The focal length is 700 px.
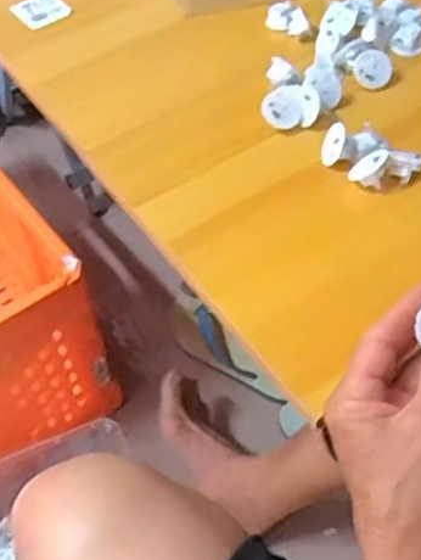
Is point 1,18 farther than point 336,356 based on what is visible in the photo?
Yes

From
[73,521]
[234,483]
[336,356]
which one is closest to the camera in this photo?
[73,521]

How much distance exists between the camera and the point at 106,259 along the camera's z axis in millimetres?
1135

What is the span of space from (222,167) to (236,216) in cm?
5.5

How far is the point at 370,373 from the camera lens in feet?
1.237

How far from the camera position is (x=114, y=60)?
0.669m

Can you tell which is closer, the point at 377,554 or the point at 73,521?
the point at 377,554

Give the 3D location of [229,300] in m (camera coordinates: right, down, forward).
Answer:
(0.013, 0.014, 0.478)

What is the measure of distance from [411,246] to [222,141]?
181 mm

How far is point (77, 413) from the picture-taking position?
3.008ft

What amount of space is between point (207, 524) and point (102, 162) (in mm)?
303

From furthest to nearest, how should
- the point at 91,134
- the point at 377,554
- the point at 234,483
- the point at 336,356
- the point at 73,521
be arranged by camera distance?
the point at 234,483, the point at 91,134, the point at 336,356, the point at 73,521, the point at 377,554

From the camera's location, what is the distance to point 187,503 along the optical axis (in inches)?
15.78

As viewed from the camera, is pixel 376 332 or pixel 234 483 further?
pixel 234 483

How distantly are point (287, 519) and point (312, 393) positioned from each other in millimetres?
464

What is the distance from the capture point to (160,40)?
68.5 cm

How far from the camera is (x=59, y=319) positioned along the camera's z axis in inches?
30.95

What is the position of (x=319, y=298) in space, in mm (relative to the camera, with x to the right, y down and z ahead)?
(73, 13, 475)

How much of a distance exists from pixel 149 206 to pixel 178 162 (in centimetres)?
5.8

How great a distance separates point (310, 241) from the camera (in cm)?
51.1

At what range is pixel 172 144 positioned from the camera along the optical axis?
583 mm

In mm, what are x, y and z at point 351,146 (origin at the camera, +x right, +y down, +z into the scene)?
(109, -104, 545)

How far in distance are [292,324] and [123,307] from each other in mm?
668
